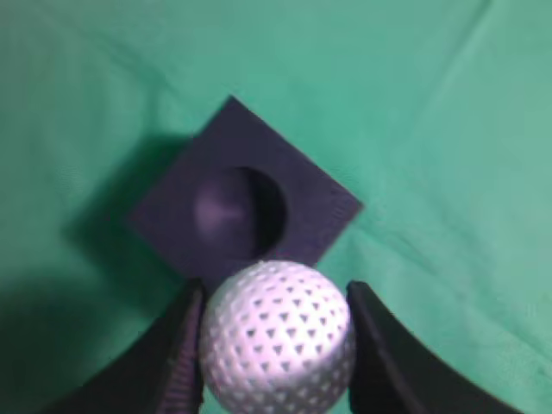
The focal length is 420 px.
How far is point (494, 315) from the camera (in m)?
0.260
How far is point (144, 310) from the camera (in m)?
0.283
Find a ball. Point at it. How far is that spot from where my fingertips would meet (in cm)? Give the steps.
Where the fingertips would meet: at (273, 280), depth ≈ 12.1 cm
Ball: at (277, 336), depth ≈ 9.6 cm
Forward = object depth − fingertip depth = 9.6 − 12.1 = -2.5 cm
Right of the fingertips ≈ 0.1 cm
Down from the fingertips ≈ 0.7 cm
Straight-line distance = √(forward² + right² + down²) = √((-2.5)² + 0.1² + 0.7²) = 2.6 cm
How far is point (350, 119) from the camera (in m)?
0.288
